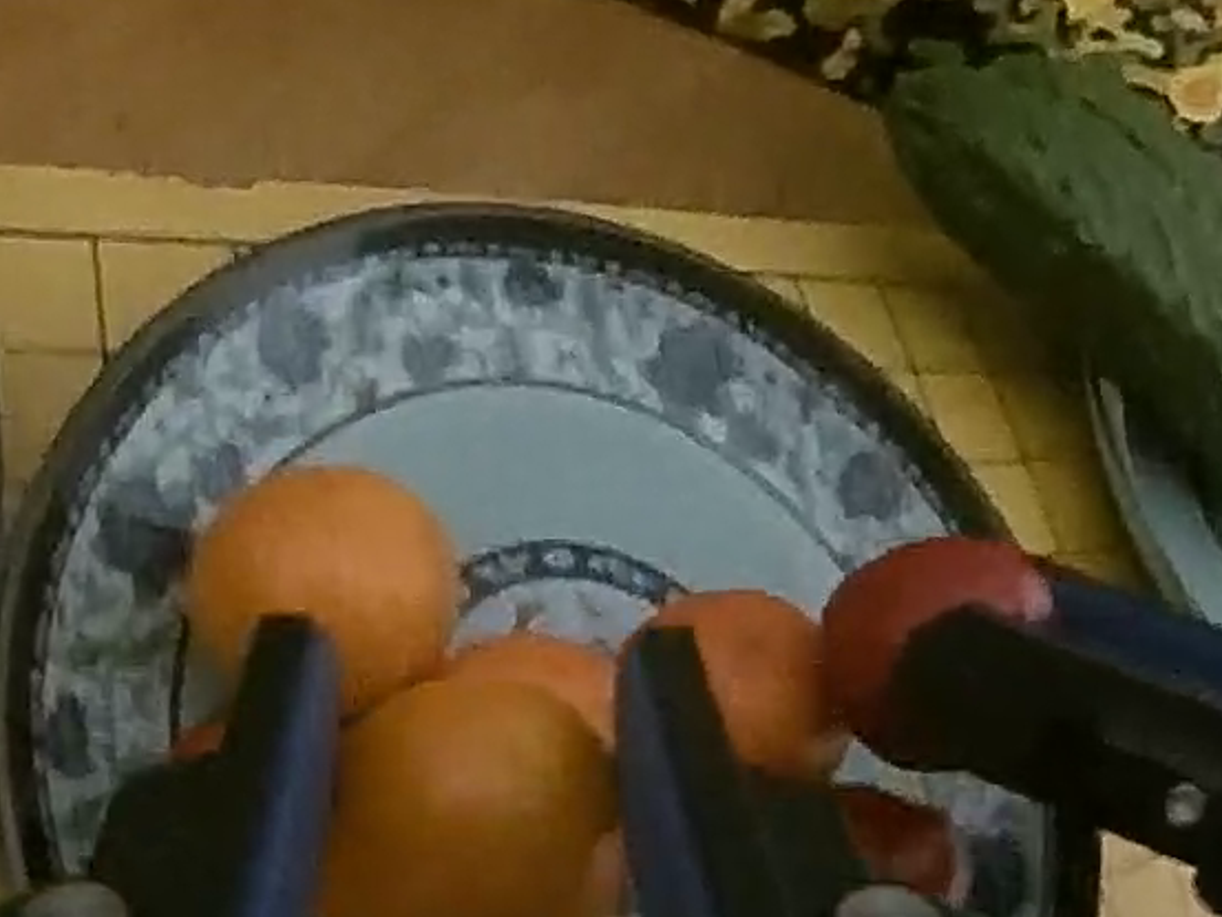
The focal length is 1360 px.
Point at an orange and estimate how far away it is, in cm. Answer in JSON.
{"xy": [325, 544], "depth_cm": 16.0}
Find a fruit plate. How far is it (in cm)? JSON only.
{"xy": [622, 425], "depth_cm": 22.6}
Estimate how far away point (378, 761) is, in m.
0.126
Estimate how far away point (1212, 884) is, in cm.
11.8
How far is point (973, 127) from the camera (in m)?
0.247
